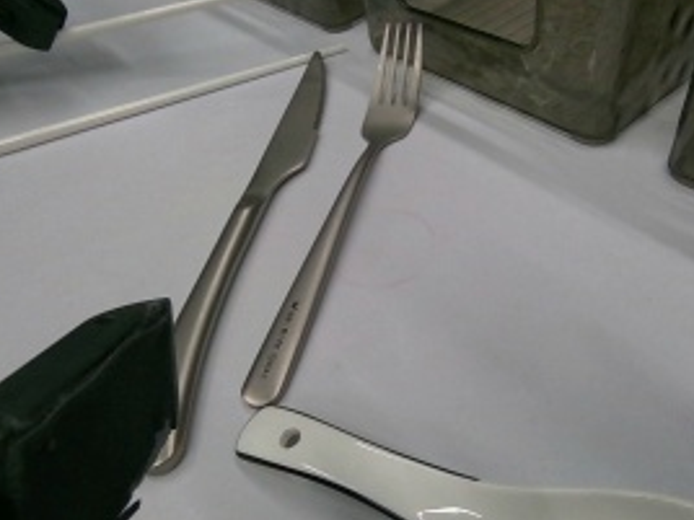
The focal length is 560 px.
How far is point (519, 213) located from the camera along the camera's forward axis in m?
0.204

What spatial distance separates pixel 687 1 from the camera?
0.666 ft

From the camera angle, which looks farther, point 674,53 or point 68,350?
point 674,53

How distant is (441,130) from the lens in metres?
0.248

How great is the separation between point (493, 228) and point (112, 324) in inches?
5.97

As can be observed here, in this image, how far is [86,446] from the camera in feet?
0.211

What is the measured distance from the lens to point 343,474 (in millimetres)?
134

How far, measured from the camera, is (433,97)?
267mm

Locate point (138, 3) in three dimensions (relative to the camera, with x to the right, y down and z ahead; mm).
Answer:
(-149, -185, 420)

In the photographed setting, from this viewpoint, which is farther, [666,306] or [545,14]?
[545,14]

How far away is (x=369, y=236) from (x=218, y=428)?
0.282ft

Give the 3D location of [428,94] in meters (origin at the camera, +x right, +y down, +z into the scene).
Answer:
(0.039, -0.079, 0.269)

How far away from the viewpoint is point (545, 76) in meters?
0.222

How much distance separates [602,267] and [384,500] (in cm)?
10.6

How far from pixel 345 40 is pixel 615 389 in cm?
24.9

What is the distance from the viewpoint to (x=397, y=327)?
179mm

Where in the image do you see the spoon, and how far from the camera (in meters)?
(558,516), 0.121 meters
